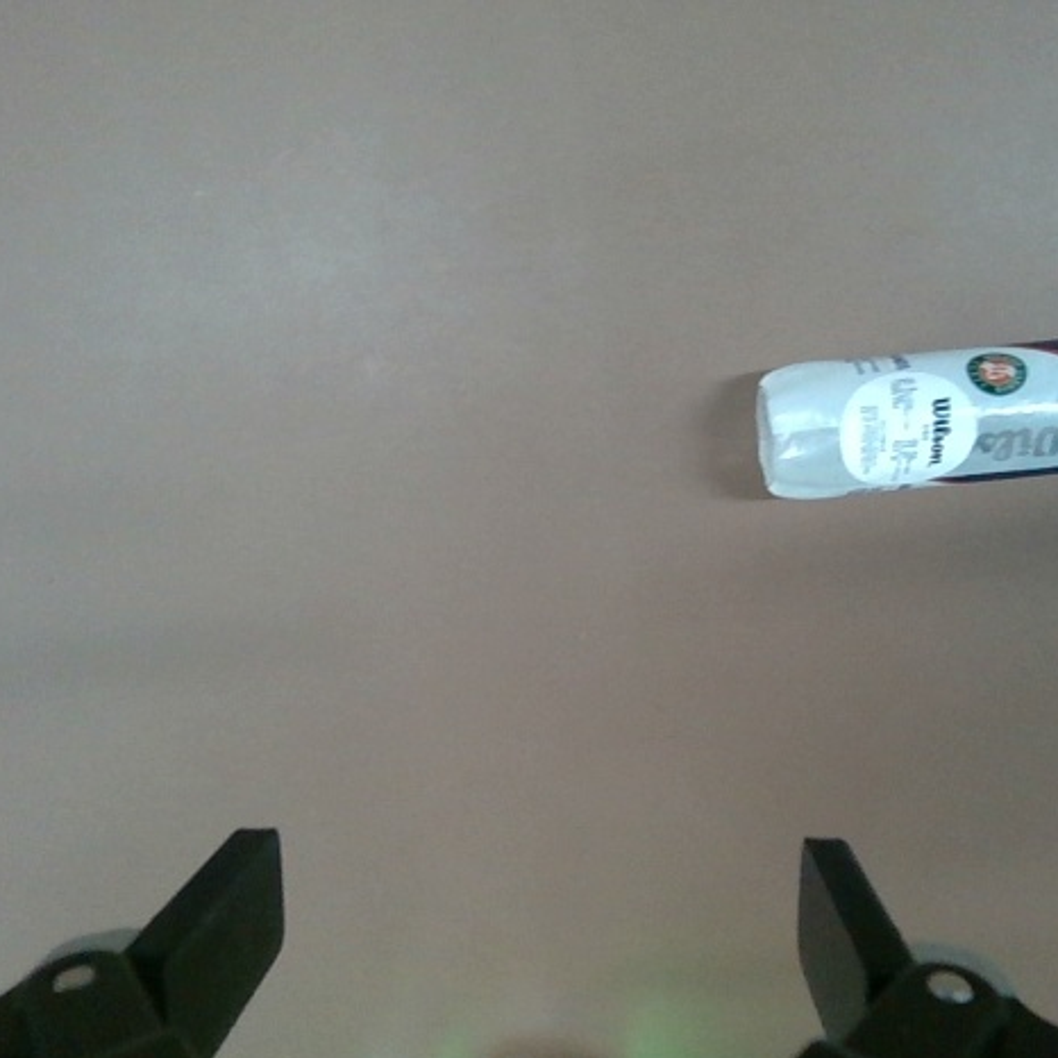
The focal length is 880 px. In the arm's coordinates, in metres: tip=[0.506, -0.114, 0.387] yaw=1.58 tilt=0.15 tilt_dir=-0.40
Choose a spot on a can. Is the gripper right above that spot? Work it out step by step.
Can: pixel (970, 421)
Spot straight below the gripper: (618, 512)
Error right in the image ≈ 0.184 m
Error up in the image ≈ 0.060 m
Image right, in the arm's axes = (cos(yaw), sin(yaw)) = (cos(1.58), sin(1.58)) = (-0.009, 1.000)
Image up, in the arm's axes = (-sin(yaw), cos(yaw)) = (-1.000, -0.009)
Move = error right · image right + error up · image up = 0.184 · (-0.009, 1.000) + 0.060 · (-1.000, -0.009) = (-0.062, 0.183) m
Goal = tip + move = (0.506, -0.114) + (-0.062, 0.183) = (0.444, 0.069) m
Distance to move = √((-0.062)² + 0.183²) = 0.193 m
Lined up (within 0.02 m)? 0.193 ≥ 0.02, so no
